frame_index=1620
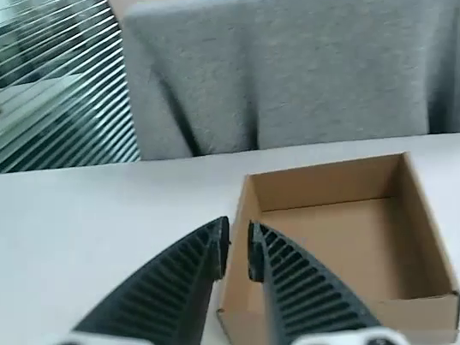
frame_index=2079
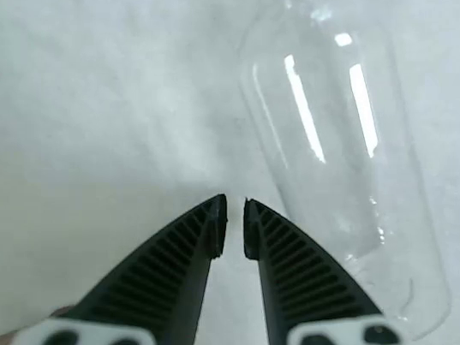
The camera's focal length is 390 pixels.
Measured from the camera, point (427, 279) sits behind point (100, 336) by 0.090 meters.
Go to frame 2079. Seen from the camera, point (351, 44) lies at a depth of 0.135 meters.
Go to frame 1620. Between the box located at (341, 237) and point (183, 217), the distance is 0.175 meters.
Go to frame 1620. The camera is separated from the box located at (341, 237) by 0.345 meters.
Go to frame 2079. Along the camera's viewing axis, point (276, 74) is 0.135 meters out.
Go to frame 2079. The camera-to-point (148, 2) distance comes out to 0.124 meters.
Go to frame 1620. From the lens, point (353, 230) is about 0.347 meters away.
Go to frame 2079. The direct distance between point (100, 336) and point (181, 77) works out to 0.085 meters.
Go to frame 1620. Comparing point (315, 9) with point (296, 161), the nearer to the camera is point (315, 9).
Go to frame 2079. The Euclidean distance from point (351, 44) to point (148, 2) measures 0.070 meters.
